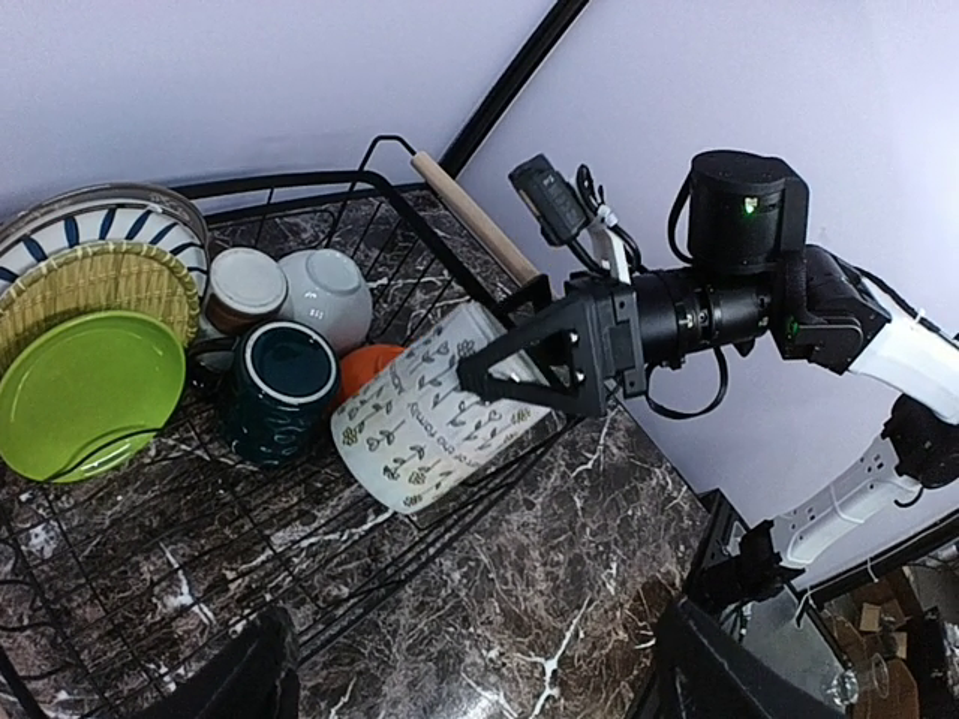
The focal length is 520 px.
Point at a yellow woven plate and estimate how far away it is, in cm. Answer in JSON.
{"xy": [95, 276], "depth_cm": 25.3}
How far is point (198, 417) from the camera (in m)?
0.394
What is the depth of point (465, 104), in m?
0.756
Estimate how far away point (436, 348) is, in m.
0.293
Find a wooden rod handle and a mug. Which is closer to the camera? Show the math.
Wooden rod handle: at (481, 225), depth: about 43.7 cm
Mug: at (411, 435), depth: about 28.8 cm
Compare the depths: 28.8 < 43.7
Closer to the camera: mug
